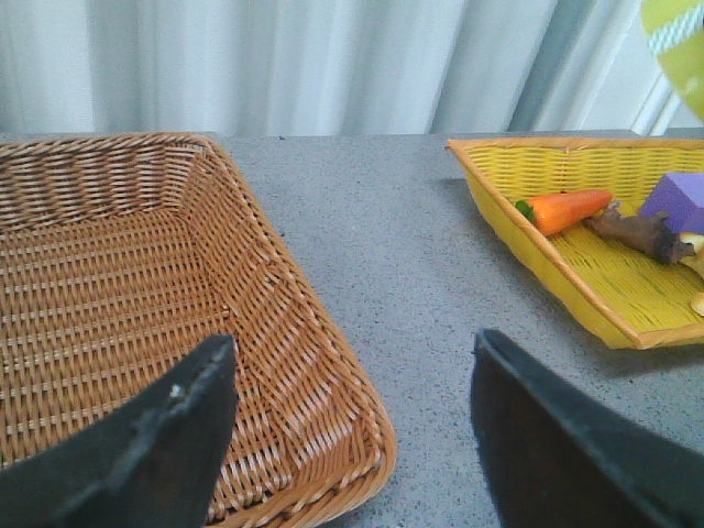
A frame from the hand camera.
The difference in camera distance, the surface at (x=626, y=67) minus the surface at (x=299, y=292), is 0.483 m.
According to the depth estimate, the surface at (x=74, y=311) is 0.351 m from the camera.
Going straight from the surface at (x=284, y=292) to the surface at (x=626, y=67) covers 0.716 m.
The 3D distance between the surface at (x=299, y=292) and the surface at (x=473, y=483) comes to 0.155 m.
